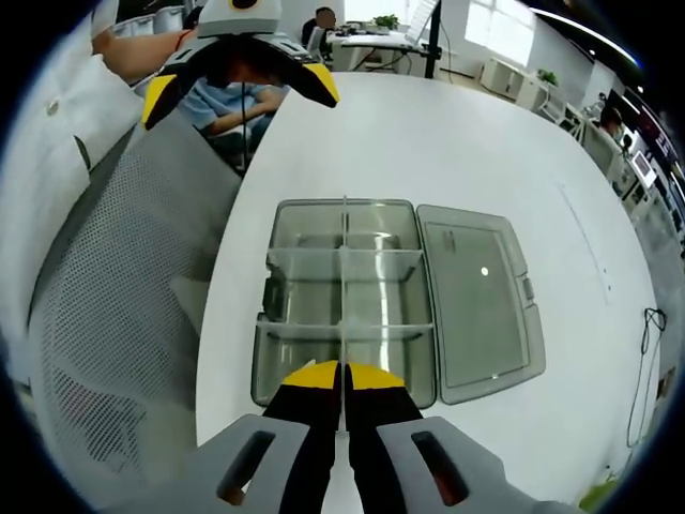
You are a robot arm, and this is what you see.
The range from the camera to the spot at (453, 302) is 6in.
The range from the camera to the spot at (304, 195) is 10in.
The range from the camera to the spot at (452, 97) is 17in.
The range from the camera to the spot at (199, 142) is 8in.
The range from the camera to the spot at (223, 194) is 10in.
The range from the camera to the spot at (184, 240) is 8in.
